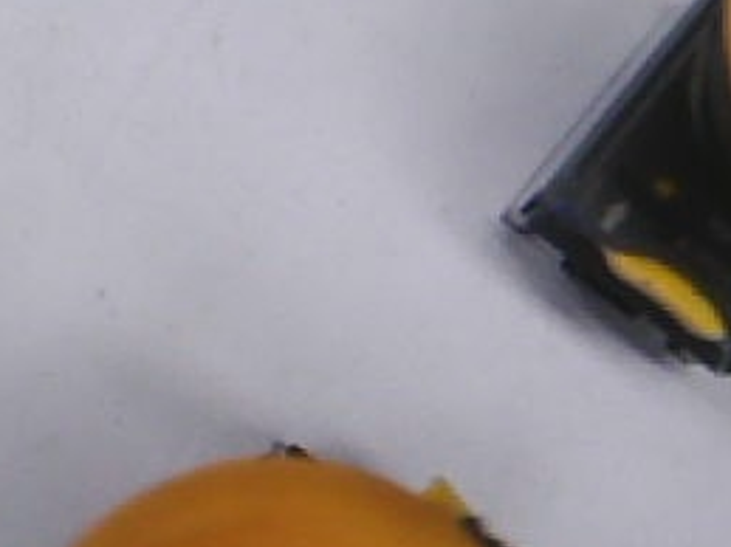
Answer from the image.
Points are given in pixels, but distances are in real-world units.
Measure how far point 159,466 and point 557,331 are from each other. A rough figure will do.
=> 51 mm
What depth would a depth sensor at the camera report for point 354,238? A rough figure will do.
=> 171 mm
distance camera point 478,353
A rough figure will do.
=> 171 mm
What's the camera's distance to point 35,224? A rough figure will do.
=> 166 mm
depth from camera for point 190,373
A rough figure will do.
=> 166 mm
